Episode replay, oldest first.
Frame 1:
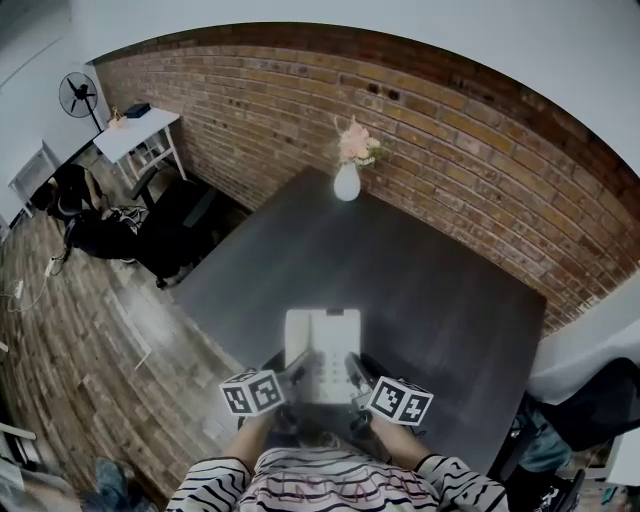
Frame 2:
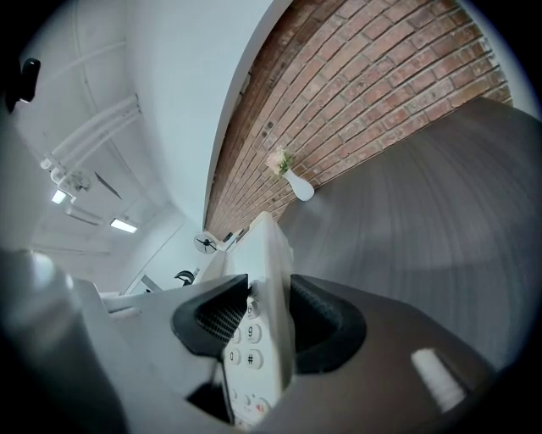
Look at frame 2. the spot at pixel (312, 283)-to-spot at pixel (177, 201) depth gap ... 2.8 metres
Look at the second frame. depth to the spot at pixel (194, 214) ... 2.7 metres
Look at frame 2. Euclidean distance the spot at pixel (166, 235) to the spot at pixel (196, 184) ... 3.1 metres
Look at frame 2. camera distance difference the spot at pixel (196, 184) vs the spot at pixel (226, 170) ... 0.3 metres
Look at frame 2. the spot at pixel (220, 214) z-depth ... 2.2 metres
